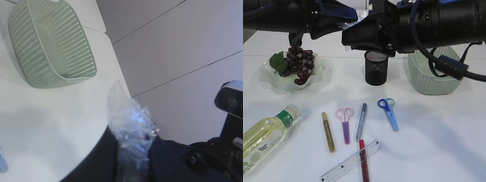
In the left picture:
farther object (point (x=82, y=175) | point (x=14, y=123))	point (x=14, y=123)
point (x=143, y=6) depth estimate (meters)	1.34
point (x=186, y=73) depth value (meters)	1.25
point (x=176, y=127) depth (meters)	1.30
